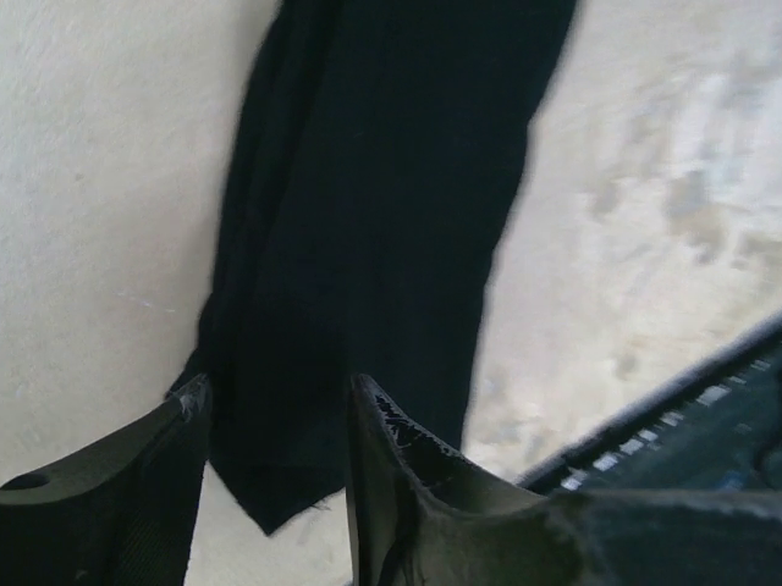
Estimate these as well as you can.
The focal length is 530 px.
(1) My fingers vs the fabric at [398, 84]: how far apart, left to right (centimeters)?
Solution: 3.4 cm right
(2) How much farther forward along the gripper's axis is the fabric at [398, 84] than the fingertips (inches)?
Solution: 3.1 in
